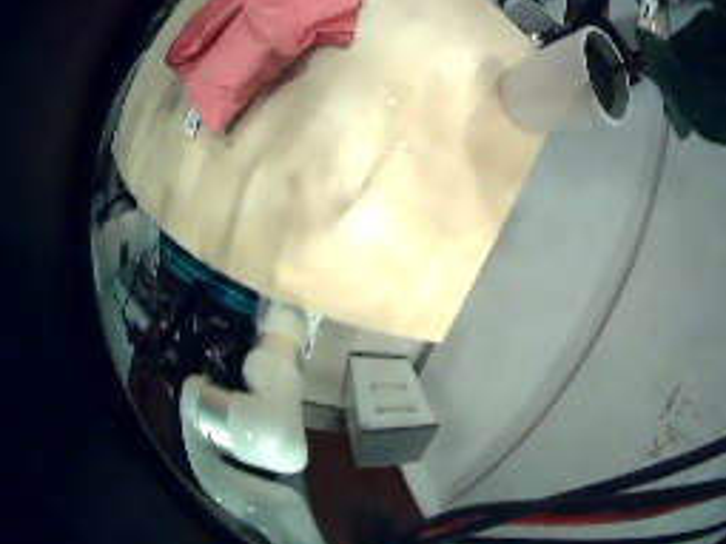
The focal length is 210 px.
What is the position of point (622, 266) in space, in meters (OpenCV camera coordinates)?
(0.766, 0.034, 0.328)

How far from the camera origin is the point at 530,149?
0.318 metres

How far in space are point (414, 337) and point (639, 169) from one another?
0.961m

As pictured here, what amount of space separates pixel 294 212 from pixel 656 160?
1.092 meters

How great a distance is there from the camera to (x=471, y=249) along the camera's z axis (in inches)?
16.25

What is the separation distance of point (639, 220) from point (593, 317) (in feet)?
1.249

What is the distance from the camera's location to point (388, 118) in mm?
315

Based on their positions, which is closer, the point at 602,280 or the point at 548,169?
the point at 602,280

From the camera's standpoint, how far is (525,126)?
0.277 m

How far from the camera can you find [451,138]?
32.3 cm

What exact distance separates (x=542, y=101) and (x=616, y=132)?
0.759 meters

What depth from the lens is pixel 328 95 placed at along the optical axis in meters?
0.303

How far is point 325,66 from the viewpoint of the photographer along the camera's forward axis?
0.282 metres

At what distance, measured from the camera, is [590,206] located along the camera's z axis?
451 millimetres

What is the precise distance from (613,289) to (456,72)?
2.551 feet

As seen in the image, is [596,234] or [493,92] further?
[596,234]

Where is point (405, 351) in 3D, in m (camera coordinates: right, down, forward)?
(0.254, 0.549, 1.473)

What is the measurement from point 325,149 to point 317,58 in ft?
0.539

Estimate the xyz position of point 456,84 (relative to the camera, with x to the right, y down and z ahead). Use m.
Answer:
(0.134, -0.349, 0.278)

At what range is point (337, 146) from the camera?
0.338m

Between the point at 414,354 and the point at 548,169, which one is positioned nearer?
the point at 548,169

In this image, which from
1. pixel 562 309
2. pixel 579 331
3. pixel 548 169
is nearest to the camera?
pixel 579 331

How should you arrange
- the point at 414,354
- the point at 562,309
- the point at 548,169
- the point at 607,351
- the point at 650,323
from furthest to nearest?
the point at 414,354, the point at 548,169, the point at 562,309, the point at 607,351, the point at 650,323
